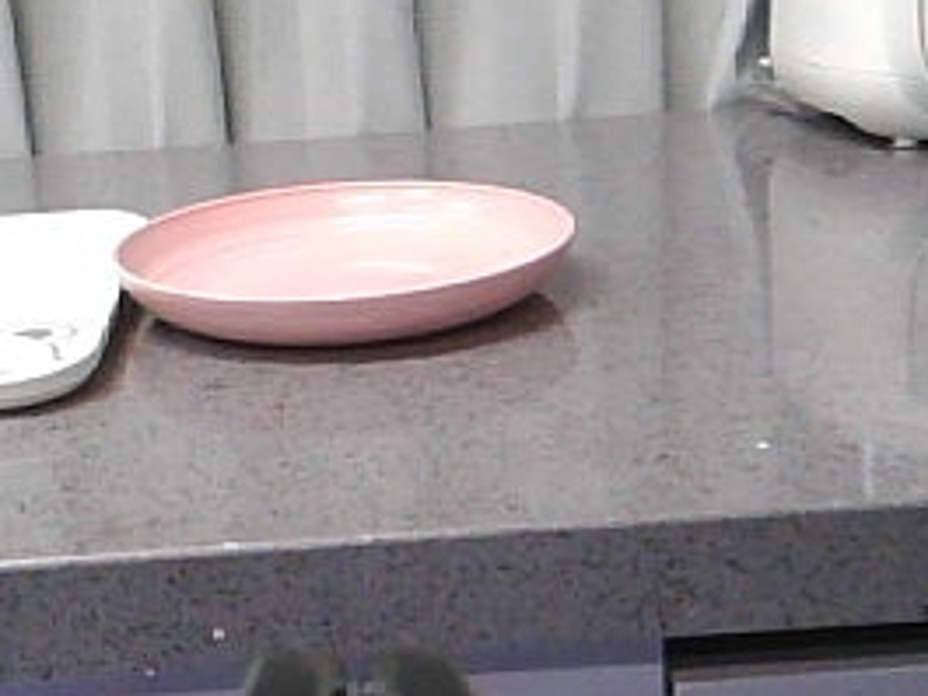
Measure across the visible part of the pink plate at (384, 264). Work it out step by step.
Real size ≈ 18.9 cm
Endpoints: (120, 264), (555, 264)
Apparent size = 555 − 120 = 435 px
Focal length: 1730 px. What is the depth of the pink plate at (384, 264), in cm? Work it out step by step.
Distance = focal length × real size / apparent size = 1730 × 18.9 / 435 = 75.2 cm
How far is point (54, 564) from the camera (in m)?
0.50
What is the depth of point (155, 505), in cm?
53.6
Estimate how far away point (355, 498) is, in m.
0.53
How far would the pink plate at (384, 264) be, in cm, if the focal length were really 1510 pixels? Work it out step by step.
Distance = focal length × real size / apparent size = 1510 × 18.9 / 435 = 65.6 cm
